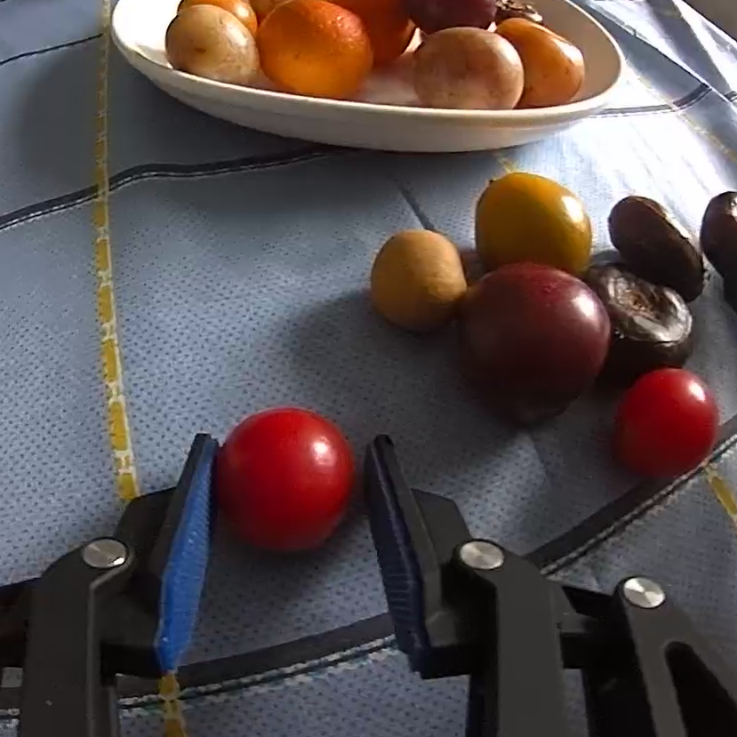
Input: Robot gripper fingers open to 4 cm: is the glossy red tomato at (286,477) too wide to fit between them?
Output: nope
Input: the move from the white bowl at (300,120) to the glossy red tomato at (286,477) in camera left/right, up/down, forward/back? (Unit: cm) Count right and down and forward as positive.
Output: (-0.4, 9.5, -6.6)
